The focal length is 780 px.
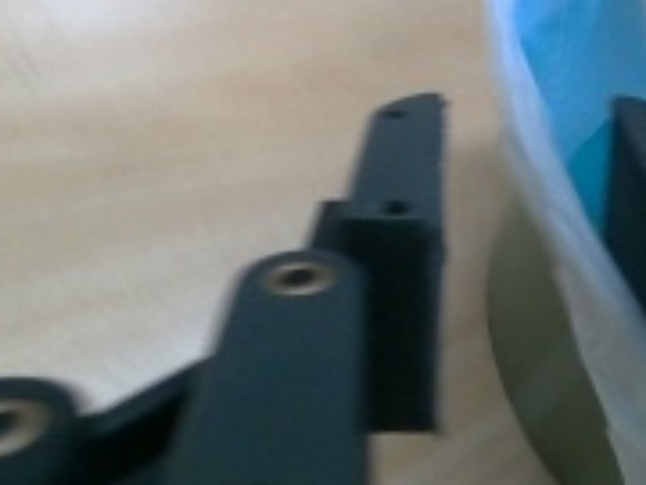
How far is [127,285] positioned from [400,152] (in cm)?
13.5

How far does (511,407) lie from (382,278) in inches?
5.76

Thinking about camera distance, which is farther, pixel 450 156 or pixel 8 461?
pixel 450 156

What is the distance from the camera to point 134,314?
0.693 ft

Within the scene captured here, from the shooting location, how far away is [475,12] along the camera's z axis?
30.7 centimetres

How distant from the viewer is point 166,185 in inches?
9.20

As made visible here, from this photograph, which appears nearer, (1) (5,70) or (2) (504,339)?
(2) (504,339)

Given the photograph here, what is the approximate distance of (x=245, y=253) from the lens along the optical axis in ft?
0.742

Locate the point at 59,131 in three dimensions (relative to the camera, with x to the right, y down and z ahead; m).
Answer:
(-0.073, -0.032, 0.237)

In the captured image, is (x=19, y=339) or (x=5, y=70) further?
(x=5, y=70)

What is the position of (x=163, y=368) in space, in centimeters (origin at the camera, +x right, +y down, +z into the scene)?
(-3.7, 3.0, 20.4)

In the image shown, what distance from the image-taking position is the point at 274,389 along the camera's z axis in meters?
0.065

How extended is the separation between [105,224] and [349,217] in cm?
15.4

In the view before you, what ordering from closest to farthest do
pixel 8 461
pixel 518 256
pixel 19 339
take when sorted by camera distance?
pixel 8 461, pixel 19 339, pixel 518 256

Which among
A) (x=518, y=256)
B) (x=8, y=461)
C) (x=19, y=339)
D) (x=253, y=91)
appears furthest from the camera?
(x=253, y=91)

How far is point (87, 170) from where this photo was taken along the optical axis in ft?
0.759

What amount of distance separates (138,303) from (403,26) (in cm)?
14.7

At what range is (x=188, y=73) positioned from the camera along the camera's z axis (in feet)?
0.847

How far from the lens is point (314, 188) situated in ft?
0.797

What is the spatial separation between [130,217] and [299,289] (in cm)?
15.8

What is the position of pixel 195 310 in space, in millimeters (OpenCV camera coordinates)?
(-32, 17, 214)

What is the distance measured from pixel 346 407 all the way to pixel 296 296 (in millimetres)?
15

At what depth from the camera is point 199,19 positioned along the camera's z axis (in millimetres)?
272
